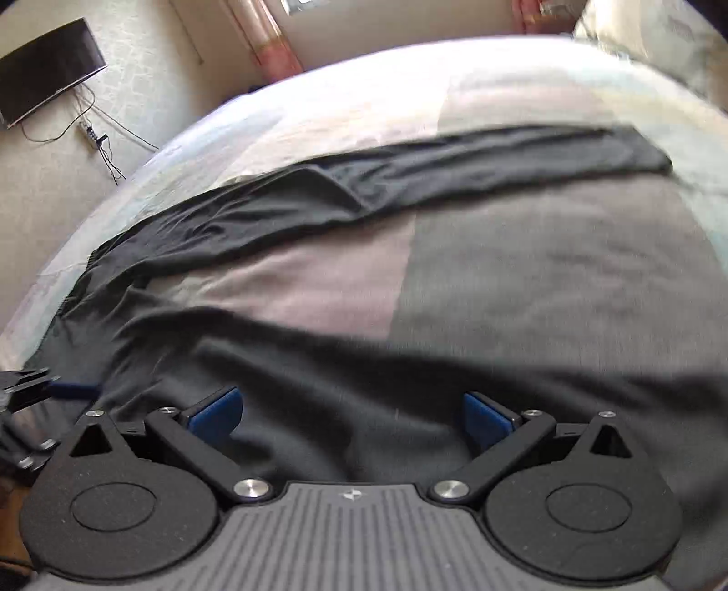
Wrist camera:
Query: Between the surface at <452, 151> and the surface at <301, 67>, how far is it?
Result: 96.9 inches
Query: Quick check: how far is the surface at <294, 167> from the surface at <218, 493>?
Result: 15.7 inches
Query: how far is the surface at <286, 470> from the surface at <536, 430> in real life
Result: 4.5 inches
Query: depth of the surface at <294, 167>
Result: 15.3 inches
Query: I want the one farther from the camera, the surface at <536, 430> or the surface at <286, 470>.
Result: the surface at <286, 470>
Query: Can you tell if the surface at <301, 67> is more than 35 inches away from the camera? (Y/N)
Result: Y
